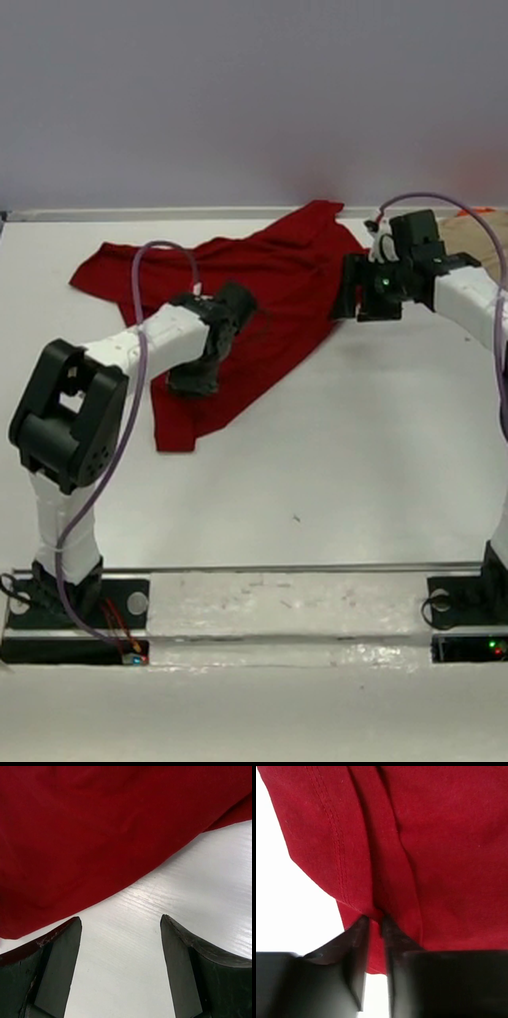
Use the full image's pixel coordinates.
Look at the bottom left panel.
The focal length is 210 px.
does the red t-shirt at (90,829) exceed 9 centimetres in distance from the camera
Yes

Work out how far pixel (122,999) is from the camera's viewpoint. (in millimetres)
279 millimetres

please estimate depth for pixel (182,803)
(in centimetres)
18.0 centimetres

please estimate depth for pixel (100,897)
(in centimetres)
23.7 centimetres

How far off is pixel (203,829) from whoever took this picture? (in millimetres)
175 millimetres

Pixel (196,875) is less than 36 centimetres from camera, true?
Yes

